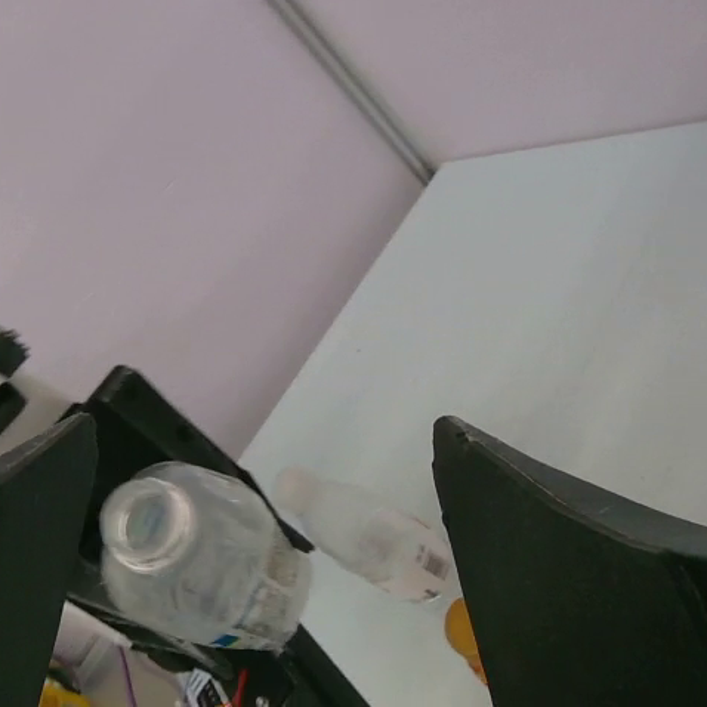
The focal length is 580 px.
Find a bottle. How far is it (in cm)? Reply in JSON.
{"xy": [200, 565], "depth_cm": 20.7}
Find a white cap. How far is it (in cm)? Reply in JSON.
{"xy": [296, 484], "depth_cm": 43.0}
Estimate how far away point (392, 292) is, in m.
0.88
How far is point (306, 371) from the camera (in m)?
0.93
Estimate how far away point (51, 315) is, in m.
0.82
